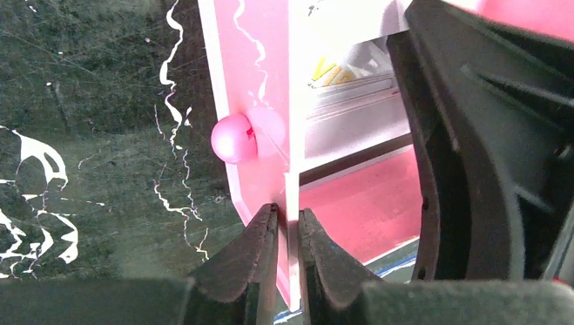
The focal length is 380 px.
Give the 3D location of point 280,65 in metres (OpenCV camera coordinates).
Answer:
(-0.002, -0.025, 0.099)

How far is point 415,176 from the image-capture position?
0.23 meters

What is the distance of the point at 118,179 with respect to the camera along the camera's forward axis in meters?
0.17

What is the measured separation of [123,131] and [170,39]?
0.146ft

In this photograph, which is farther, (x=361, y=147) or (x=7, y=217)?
(x=361, y=147)

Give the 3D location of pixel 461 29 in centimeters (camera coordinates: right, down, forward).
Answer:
(6.8, -5.2, 14.6)

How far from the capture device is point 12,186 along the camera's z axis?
0.15 m

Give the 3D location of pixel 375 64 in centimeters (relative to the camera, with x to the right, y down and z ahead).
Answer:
(4.4, -4.9, 18.8)

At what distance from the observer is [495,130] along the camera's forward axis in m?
0.13

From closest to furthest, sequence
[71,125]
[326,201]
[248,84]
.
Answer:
[248,84] < [71,125] < [326,201]

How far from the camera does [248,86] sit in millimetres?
126

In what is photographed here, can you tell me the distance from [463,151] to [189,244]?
163 mm

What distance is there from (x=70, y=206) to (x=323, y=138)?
12.6 centimetres

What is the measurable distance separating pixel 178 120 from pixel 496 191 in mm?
130

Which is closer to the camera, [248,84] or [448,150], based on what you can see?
[248,84]

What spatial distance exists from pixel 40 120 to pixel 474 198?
0.16 metres

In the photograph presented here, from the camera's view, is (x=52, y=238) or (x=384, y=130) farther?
(x=384, y=130)

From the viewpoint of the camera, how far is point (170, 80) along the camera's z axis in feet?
0.51

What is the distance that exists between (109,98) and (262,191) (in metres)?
0.07

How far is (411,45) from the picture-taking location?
0.17 meters

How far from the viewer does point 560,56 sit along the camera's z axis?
0.14 meters

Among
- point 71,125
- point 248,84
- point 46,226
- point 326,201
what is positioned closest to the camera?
point 248,84

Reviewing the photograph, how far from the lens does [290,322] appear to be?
14.62 inches
